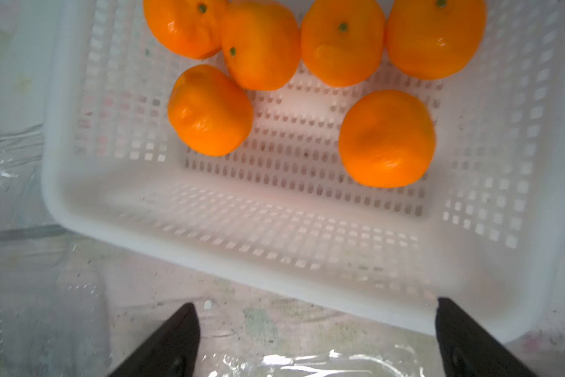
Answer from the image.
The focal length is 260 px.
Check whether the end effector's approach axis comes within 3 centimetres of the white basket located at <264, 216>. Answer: no
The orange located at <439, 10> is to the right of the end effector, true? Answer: yes
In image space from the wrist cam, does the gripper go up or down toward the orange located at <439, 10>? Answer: up
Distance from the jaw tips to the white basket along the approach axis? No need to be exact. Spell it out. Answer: thirteen centimetres
